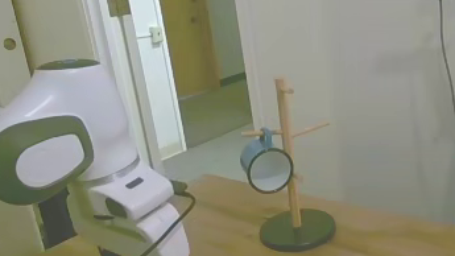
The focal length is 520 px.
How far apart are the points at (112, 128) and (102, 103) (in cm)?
3.2
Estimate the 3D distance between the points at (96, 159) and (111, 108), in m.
0.059
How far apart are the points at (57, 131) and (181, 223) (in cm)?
17.8
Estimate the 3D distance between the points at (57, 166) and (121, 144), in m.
0.089
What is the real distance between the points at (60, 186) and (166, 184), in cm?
11.9
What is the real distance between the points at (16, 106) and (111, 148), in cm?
10.9
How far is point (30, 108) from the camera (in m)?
0.533
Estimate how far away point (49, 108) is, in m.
0.542
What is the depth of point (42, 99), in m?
0.542
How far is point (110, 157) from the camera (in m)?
0.597
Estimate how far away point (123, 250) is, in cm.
65.3
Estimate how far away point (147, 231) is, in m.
0.585
